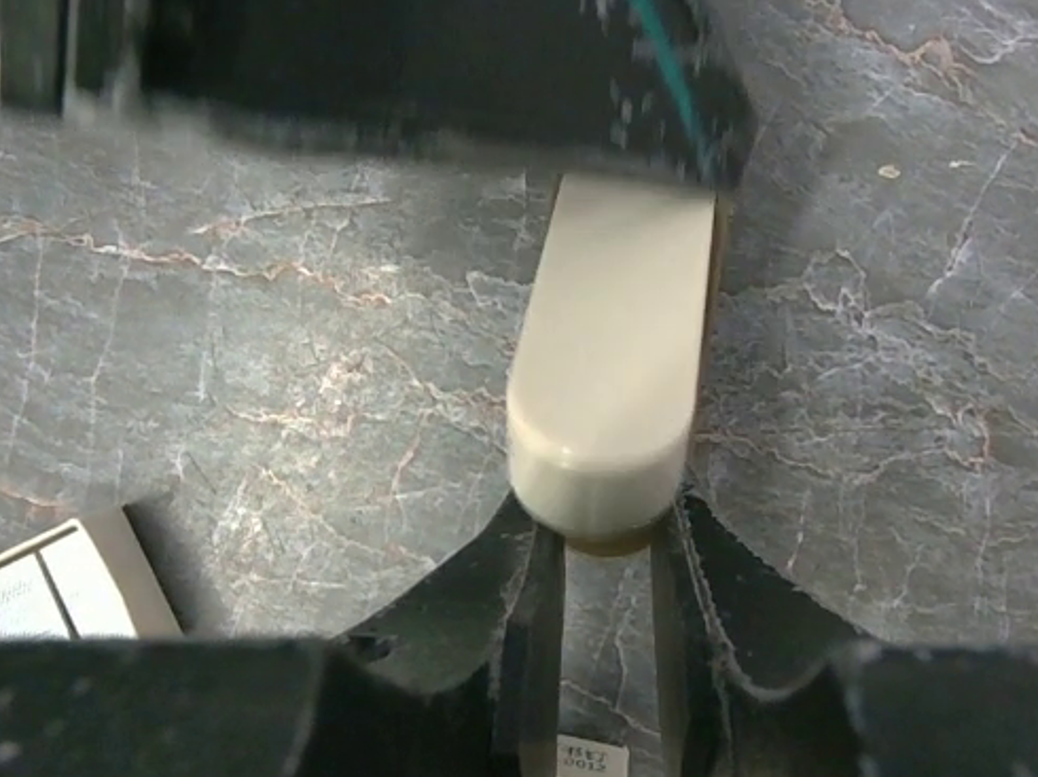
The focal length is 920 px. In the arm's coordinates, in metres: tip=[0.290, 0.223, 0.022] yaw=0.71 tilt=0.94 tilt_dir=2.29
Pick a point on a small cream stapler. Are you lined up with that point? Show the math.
Small cream stapler: at (615, 350)
Where the gripper would land if it went straight down: (610, 474)
Gap right in the image ~ 0.001 m
Gap up in the image ~ 0.018 m
Image right, in the arm's axes = (cos(yaw), sin(yaw)) = (cos(0.71), sin(0.71)) = (0.758, 0.652)
Image up, in the arm's axes = (-sin(yaw), cos(yaw)) = (-0.652, 0.758)
Move = gap right * image right + gap up * image up = 0.001 * (0.758, 0.652) + 0.018 * (-0.652, 0.758) = (-0.011, 0.014) m
Goal = tip + move = (0.290, 0.223) + (-0.011, 0.014) = (0.279, 0.237) m
Distance to move = sqrt((-0.011)**2 + 0.014**2) = 0.018 m
Lined up (within 0.02 m)? 0.018 < 0.02, so yes
